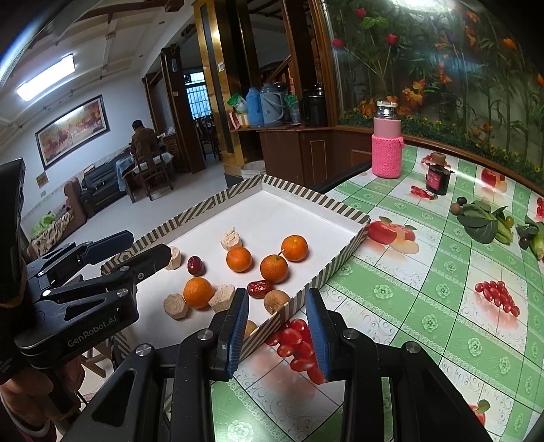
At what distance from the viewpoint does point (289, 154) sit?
1.478 metres

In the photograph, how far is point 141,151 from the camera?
2.433m

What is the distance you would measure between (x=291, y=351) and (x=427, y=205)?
0.369m

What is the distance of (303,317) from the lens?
20.2cm

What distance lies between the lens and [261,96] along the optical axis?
51.64 inches

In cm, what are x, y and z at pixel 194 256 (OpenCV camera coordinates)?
(-10.3, 1.9, 26.0)

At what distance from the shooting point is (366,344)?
0.068 metres

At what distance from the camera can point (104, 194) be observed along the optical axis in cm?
310.5

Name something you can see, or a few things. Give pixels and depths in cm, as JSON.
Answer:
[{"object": "pink bottle", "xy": [386, 149], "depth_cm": 39.6}, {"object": "green fruit-print tablecloth", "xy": [425, 272], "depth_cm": 21.4}, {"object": "brown longan", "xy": [273, 301], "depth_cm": 19.4}, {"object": "dark jar", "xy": [437, 176], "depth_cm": 33.9}, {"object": "person", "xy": [144, 142], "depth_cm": 241.6}]

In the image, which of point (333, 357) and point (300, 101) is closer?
point (333, 357)

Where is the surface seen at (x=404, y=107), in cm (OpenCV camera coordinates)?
(77.6, -80.0, 87.3)

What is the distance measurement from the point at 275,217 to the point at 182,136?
3.600 meters

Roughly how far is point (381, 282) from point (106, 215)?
400.1cm

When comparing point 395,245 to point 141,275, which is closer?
point 141,275

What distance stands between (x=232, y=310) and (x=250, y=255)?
0.157 metres

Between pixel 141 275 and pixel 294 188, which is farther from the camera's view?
pixel 294 188

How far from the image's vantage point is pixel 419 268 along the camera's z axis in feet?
0.728

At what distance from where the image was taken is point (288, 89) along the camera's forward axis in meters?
1.383
